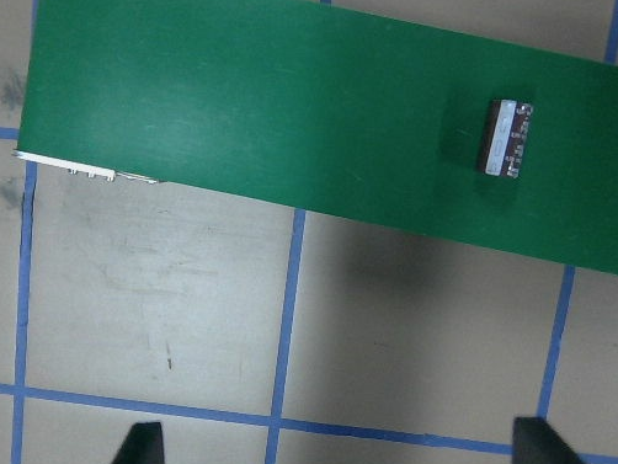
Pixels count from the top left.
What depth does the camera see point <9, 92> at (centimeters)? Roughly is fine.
49 centimeters
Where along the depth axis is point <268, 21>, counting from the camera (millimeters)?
414 millimeters
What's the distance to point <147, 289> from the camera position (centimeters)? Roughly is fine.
51 centimeters
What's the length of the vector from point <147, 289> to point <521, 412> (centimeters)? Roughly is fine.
36 centimeters
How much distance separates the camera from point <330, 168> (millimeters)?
427 millimeters
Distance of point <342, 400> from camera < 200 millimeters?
no
